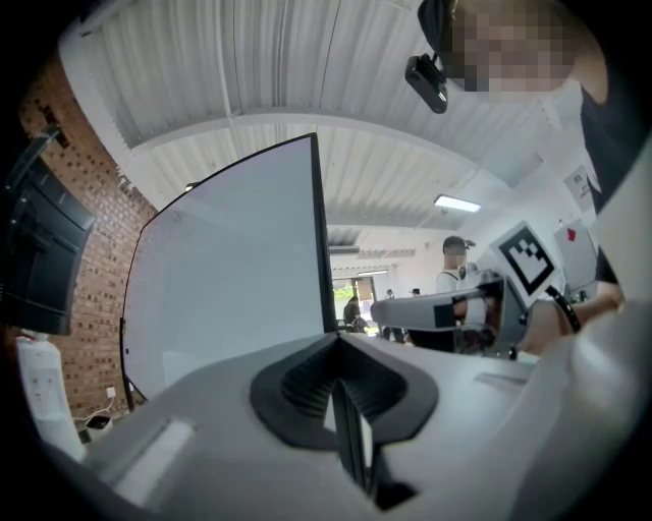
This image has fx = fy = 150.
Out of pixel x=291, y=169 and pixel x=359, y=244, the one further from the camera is pixel x=359, y=244.
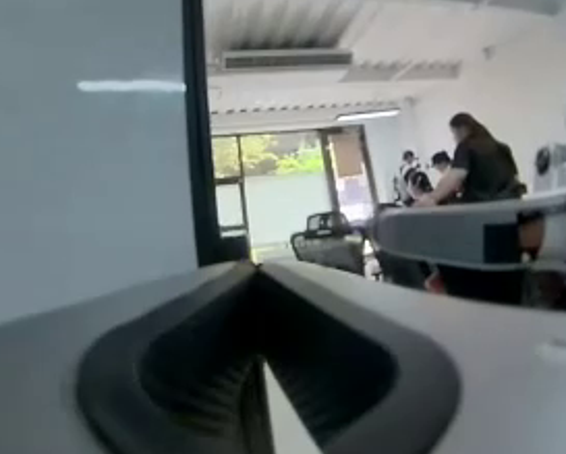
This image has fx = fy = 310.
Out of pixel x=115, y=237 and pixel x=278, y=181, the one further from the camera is pixel x=278, y=181.
